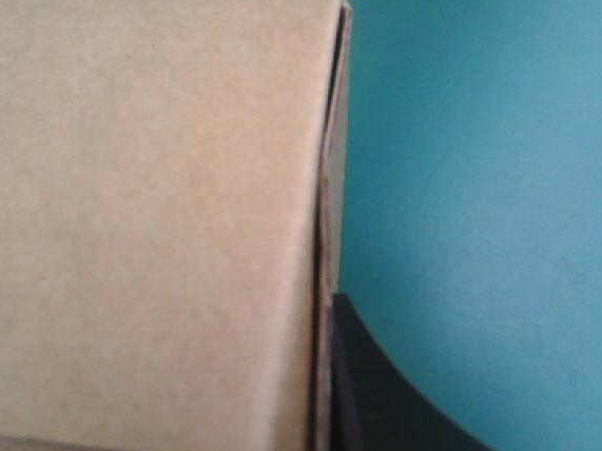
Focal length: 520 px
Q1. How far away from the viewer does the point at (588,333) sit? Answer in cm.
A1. about 22.4cm

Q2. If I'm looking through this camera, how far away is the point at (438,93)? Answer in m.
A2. about 0.269m

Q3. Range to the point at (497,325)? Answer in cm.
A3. about 23.4cm

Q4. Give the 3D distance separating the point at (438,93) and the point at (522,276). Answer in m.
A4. about 0.101m

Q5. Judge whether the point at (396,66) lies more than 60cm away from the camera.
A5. no

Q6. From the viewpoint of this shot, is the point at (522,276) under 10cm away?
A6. no

